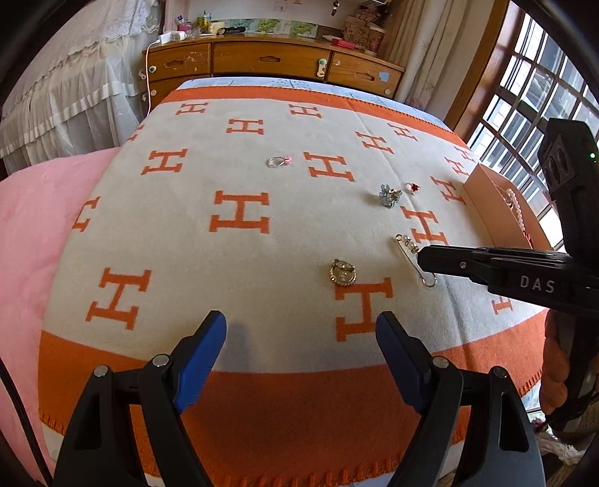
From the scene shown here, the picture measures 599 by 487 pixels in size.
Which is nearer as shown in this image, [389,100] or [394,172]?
[394,172]

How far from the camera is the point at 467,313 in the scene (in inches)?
6.18

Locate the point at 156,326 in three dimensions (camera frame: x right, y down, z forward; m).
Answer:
(-0.088, 0.044, 0.119)

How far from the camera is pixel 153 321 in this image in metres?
0.120

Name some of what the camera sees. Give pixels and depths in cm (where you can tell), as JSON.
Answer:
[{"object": "wooden dresser", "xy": [270, 64], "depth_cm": 71.6}, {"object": "blue flower clip", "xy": [389, 195], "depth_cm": 19.8}, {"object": "H-pattern blanket", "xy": [240, 240], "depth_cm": 16.2}, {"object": "pink quilt", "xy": [34, 232]}, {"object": "pin", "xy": [408, 244], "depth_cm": 18.6}, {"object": "pink-stone ring", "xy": [279, 161]}]

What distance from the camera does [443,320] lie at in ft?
0.495

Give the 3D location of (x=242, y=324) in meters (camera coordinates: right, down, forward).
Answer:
(-0.033, 0.042, 0.131)

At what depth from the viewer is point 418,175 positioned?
255 mm

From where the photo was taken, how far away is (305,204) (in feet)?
0.626

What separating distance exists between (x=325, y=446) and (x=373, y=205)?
0.648ft

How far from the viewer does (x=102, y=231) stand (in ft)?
0.474

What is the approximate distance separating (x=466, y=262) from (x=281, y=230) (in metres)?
0.133

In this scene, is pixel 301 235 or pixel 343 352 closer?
pixel 343 352

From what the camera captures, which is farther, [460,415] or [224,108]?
[224,108]

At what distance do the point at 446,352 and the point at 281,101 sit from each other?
393 millimetres

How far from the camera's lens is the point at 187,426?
0.091m

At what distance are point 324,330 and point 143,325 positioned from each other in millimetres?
116

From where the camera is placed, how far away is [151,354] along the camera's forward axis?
4.29 inches
